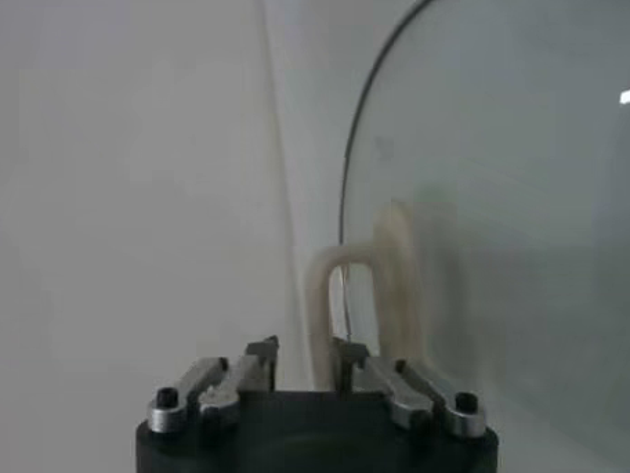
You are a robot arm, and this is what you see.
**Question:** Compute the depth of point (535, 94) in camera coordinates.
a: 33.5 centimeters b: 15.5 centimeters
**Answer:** b

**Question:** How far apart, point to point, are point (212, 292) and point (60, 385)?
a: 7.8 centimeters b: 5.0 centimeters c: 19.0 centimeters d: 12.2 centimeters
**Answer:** c

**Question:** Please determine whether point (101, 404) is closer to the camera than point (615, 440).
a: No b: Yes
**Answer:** a

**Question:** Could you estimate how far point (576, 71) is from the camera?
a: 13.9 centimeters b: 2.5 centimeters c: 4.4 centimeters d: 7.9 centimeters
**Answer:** a

